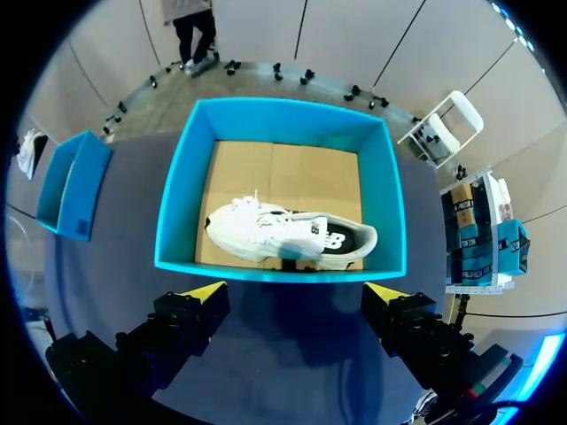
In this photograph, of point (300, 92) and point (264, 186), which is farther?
point (300, 92)

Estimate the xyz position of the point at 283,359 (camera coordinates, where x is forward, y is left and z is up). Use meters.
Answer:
(0.312, 0.026, -0.302)

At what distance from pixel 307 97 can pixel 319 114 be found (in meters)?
1.484

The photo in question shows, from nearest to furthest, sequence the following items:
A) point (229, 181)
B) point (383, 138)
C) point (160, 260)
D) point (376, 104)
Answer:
point (160, 260), point (383, 138), point (229, 181), point (376, 104)

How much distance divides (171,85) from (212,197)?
2.125 m

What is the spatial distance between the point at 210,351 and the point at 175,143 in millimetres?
510

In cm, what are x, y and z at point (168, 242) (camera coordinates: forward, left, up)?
(23.2, 19.1, -3.6)

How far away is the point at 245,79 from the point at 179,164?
181.6 centimetres

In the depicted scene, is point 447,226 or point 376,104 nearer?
point 447,226

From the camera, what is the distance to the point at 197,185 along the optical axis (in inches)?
13.05

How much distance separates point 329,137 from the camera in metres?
0.390

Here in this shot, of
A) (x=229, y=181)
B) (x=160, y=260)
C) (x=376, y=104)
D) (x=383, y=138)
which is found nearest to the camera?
(x=160, y=260)

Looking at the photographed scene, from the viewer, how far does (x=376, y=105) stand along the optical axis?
161.0cm

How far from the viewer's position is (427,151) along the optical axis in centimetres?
156.8

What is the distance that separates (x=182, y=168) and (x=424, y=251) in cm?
59.0

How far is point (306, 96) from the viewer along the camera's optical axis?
148.2cm

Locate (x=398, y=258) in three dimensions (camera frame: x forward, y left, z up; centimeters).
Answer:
(26.7, -16.6, -6.5)

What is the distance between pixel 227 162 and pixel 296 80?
172.7 cm

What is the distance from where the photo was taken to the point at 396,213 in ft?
0.926

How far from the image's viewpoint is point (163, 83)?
1331 mm

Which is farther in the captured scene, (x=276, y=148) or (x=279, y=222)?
(x=276, y=148)

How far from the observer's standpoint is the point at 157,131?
120.6 cm

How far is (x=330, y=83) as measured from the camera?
1584 mm
